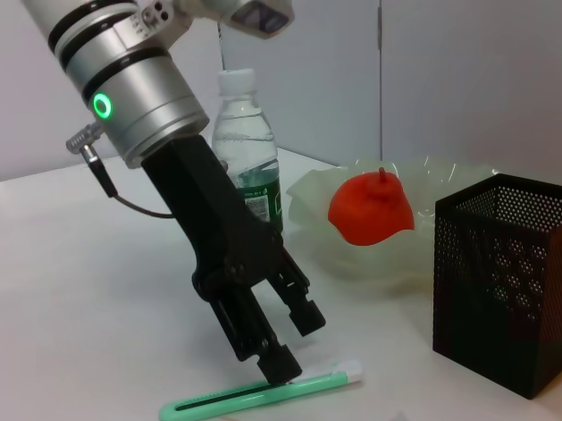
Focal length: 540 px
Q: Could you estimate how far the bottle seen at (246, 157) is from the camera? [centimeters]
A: 46.7 cm.
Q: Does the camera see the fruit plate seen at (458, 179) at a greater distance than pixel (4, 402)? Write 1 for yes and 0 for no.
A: 1
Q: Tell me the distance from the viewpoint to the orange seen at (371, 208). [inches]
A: 19.7 in.
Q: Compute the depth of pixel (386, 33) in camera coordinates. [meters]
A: 0.632 m.
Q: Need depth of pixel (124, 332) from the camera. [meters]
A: 0.429 m.
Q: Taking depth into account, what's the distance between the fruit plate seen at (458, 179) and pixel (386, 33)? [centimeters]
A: 19.6 cm.
